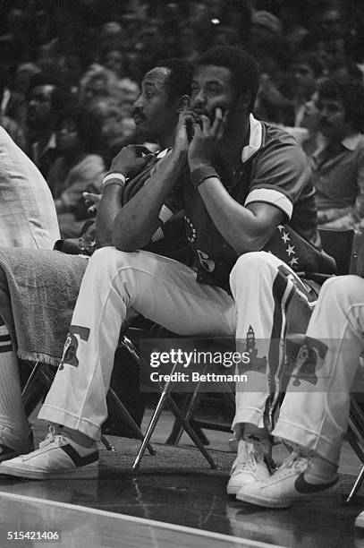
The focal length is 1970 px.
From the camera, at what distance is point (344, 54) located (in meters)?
10.3

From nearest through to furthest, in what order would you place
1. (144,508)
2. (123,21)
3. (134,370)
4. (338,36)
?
1. (144,508)
2. (134,370)
3. (338,36)
4. (123,21)

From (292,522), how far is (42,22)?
9.53 metres

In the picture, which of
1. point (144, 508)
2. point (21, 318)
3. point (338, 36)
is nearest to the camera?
point (144, 508)

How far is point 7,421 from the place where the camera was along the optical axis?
5.31 meters

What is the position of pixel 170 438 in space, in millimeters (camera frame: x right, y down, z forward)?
(-44, 615, 7391)

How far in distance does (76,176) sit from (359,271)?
6711 millimetres

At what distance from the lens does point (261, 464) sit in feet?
14.9

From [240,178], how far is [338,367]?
1122 mm

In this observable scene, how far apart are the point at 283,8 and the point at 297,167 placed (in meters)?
5.92

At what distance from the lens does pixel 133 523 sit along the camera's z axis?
3.87m

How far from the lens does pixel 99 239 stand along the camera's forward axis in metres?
5.79

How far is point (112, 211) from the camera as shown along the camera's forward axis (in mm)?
5750

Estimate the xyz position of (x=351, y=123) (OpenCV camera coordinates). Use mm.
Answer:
(696, -620, 8109)

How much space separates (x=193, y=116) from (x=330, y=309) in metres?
1.17

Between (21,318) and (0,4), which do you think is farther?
(0,4)

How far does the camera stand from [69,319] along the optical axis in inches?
216

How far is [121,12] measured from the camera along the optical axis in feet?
41.2

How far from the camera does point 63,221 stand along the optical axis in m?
10.6

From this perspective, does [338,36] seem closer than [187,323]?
No

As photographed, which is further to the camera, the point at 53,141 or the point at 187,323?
the point at 53,141

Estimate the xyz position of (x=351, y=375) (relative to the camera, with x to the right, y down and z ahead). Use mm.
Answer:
(369, 222, 4301)

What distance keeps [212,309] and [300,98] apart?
5032mm
